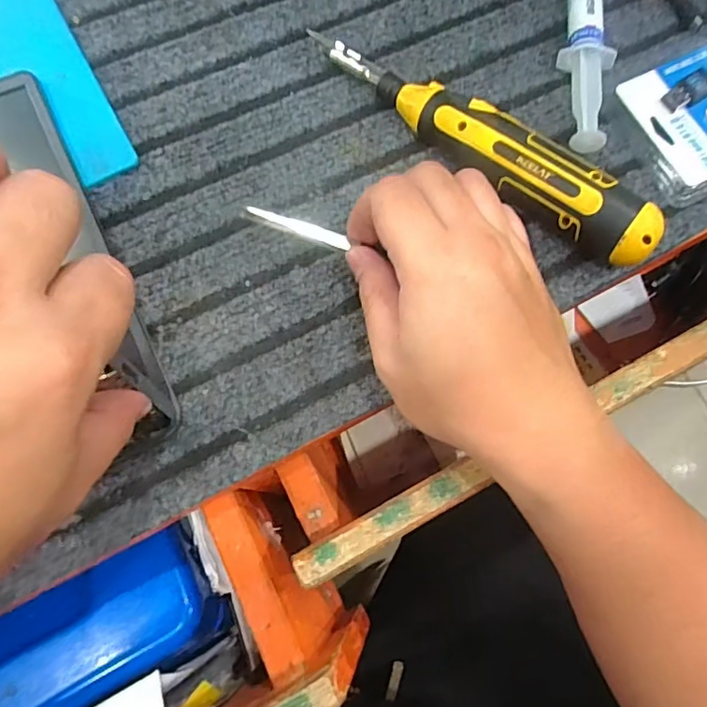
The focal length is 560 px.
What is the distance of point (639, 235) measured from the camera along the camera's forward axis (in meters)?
0.258

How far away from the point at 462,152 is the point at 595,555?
0.707 ft

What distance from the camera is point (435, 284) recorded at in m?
0.230

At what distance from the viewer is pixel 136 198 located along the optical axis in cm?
33.4

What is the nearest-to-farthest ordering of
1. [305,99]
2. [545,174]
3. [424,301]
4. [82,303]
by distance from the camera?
[82,303], [424,301], [545,174], [305,99]

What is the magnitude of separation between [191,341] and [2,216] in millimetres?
144

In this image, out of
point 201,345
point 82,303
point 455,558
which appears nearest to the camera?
point 82,303

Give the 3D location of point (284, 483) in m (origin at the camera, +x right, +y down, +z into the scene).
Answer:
(-0.033, 0.068, 0.307)

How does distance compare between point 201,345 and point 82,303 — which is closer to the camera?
point 82,303

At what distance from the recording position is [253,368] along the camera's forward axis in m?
0.300

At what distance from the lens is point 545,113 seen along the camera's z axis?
326 mm

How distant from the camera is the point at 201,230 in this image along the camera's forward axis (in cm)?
32.6

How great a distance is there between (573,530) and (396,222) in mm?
154

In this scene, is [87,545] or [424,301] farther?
[87,545]

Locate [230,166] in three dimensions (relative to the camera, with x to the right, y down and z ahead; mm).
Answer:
(-68, -109, 335)

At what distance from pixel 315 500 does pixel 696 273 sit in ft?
1.239

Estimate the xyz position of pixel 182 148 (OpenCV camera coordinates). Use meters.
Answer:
(-0.096, -0.121, 0.341)

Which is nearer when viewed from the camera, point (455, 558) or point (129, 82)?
point (129, 82)

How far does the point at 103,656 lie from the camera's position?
331 mm

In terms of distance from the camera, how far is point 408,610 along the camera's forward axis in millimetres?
448

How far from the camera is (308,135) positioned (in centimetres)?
33.6

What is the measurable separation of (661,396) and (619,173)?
0.835 metres

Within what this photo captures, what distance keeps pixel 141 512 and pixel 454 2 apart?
0.355 metres
